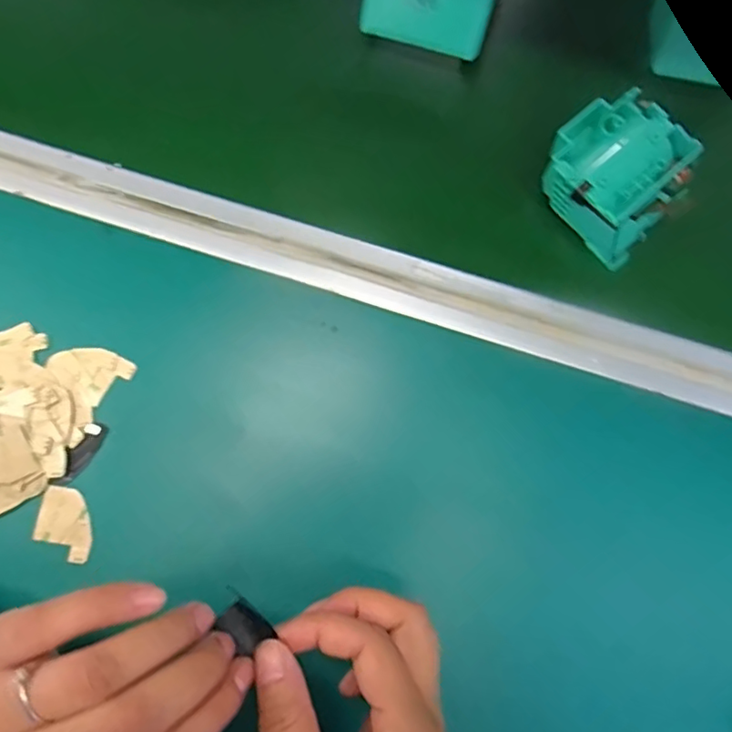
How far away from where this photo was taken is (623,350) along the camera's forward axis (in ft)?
1.092

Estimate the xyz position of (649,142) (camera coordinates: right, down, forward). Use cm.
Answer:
(16.6, -13.1, 32.8)

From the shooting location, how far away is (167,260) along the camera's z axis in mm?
367

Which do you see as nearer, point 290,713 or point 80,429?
point 290,713

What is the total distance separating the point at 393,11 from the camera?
1.141 feet

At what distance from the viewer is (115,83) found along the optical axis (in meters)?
0.526

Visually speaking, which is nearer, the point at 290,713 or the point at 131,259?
the point at 290,713

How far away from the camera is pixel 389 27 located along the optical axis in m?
0.355

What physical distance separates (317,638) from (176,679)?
58 millimetres

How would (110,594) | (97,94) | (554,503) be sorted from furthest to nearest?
(97,94) → (554,503) → (110,594)

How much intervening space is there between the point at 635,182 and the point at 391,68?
180mm

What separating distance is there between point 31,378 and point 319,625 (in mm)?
221

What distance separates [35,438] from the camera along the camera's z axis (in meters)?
0.308

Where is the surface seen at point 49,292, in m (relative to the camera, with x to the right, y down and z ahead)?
(-0.216, -0.050, 0.382)

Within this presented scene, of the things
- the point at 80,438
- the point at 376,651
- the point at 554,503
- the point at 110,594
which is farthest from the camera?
the point at 554,503

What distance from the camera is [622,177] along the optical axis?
1.058 ft

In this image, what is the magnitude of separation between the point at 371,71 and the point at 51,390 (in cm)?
29.0

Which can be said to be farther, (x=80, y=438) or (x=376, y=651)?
(x=80, y=438)

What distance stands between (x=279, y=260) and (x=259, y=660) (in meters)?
0.222

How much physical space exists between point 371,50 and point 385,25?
0.029 meters

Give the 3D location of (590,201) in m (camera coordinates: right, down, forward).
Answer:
(0.126, -0.092, 0.315)

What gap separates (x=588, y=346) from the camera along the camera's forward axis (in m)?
0.335

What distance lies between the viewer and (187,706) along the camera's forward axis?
19.0cm
